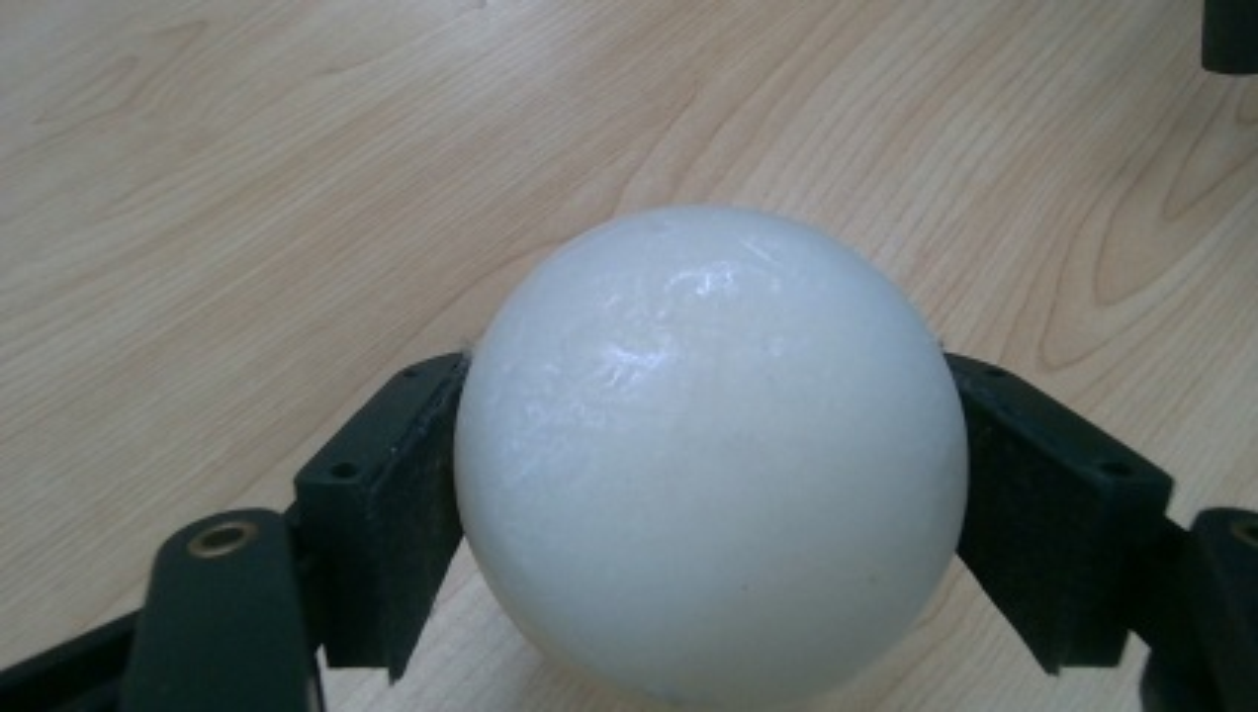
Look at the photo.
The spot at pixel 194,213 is 0.0 inches above the tabletop.
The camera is 6.3 inches above the tabletop.
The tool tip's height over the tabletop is 2.0 inches.
